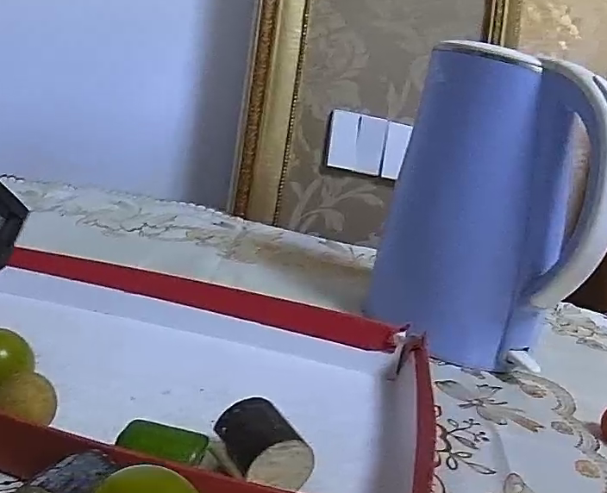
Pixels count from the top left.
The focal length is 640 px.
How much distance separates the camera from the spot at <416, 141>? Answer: The depth is 19.1 inches.
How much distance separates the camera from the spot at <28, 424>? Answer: The depth is 8.6 inches.
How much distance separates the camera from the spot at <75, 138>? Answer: The depth is 40.3 inches.
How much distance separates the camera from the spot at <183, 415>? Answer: The depth is 12.1 inches.
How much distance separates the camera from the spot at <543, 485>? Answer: The depth is 12.6 inches.
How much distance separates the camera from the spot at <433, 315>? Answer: The depth is 18.2 inches.
